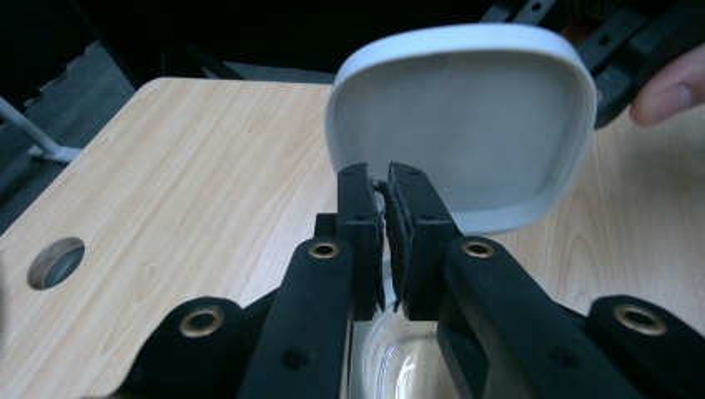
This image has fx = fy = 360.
1. What is the direct line distance between the spot at column 429, row 233 and the spot at column 684, row 60 (millimetres)? Reply in plain English.
Straight line: 115 millimeters.
2. How far back from the lens is the spot at column 388, row 359 (millimetres)? Reply in plain English.
Looks like 213 millimeters.
3. I wonder if the spot at column 236, row 148 is further away from the camera than the spot at column 684, row 60.
Yes
4. dist the spot at column 316, row 271 to the spot at column 241, row 87 (millimetres)? Reply in plain English.
I'd say 386 millimeters.
5. What depth does the camera see the spot at column 429, row 233 at (millimetres)? Reply in plain English.
The spot at column 429, row 233 sits about 82 millimeters away.
6. What's the straight distance from the spot at column 483, row 336 over to the spot at column 388, row 359 (millimetres)? Reply in plain English.
Close to 169 millimeters.
7. Depth to the spot at column 241, row 87, please. I need it in millimetres. Reply in plain English.
About 409 millimeters.
8. Report the depth value at the spot at column 316, row 271. I need it in millimetres. Reply in plain English.
Around 70 millimeters.
